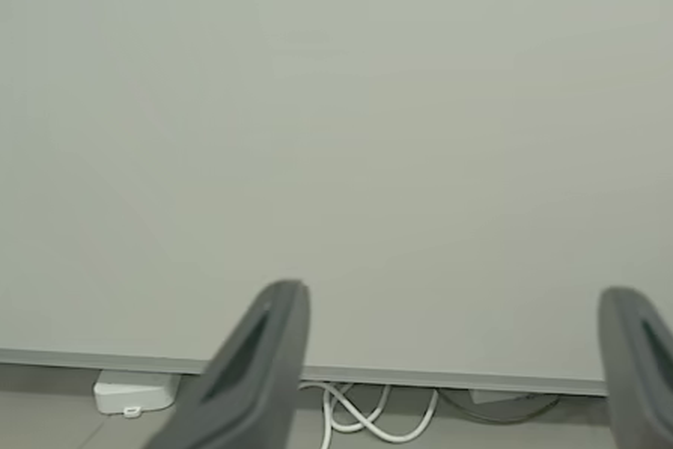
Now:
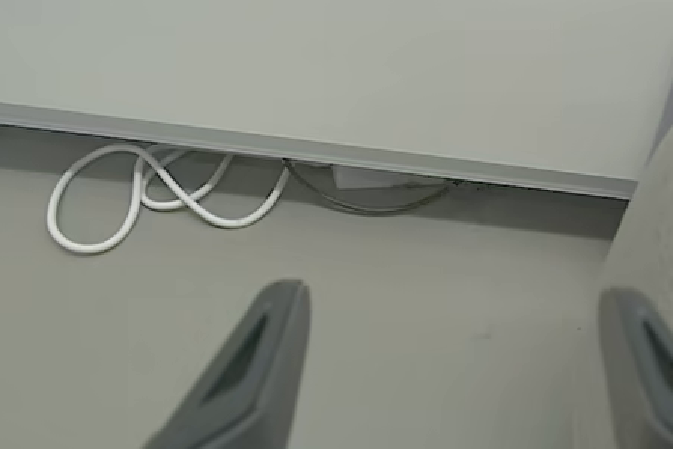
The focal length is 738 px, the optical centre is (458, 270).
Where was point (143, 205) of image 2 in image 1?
[334, 429]
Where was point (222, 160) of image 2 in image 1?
[383, 389]
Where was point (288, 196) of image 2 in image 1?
[439, 414]
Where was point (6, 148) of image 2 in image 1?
hidden
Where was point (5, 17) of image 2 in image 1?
[243, 305]
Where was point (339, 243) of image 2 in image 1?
out of view
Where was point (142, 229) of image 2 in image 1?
out of view
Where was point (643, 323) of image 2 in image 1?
on the gripper
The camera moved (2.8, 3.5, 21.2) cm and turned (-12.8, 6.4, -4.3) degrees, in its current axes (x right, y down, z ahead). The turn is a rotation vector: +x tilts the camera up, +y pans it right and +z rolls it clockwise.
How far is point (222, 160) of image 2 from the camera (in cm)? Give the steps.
In image 1: (383, 389)
Lens distortion: small
Corrected for the turn = (383, 389) rotated by (12.8, -6.4, 4.3) degrees = (297, 215)
Parallax in x = 297 - 222 = 75 px
Pixels from centre = 297 - 458 = -161 px
Depth = (focal length × move right - pixels from centre × move ahead) / parallax = (738 × 2.8 - (-161) × 21.2) / 75 = (2066.4 - (-3413.2)) / 75 = 5479.6 / 75 = 73.1 cm
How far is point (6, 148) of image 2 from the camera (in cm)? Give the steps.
In image 1: hidden, so can't triangulate
Estimated depth ≈ 70.3 cm
